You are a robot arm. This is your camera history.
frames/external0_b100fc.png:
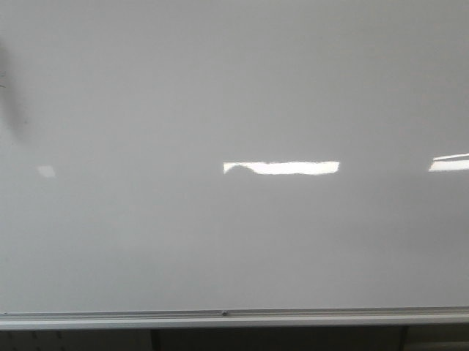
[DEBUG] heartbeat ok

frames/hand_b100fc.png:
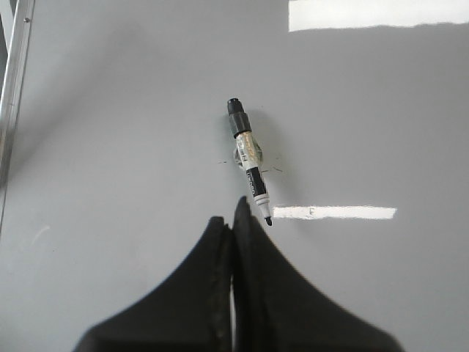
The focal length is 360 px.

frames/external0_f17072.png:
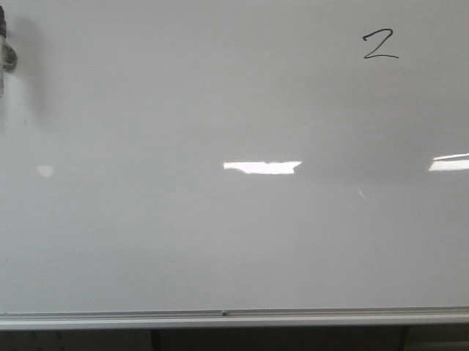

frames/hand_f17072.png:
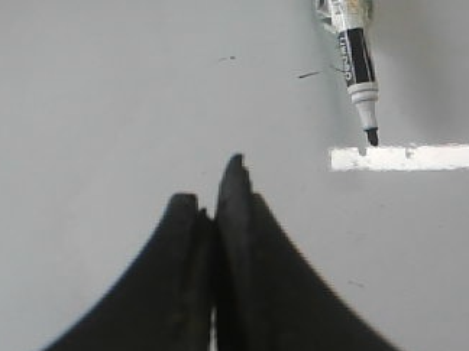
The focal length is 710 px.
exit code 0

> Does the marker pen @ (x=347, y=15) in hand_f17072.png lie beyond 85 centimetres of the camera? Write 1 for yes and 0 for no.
0
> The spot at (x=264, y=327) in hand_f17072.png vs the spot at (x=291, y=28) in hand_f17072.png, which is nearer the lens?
spot at (x=264, y=327) in hand_f17072.png
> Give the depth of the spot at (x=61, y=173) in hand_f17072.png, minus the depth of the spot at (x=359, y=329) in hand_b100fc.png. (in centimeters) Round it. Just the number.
32
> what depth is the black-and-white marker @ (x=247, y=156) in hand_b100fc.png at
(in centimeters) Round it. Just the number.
36
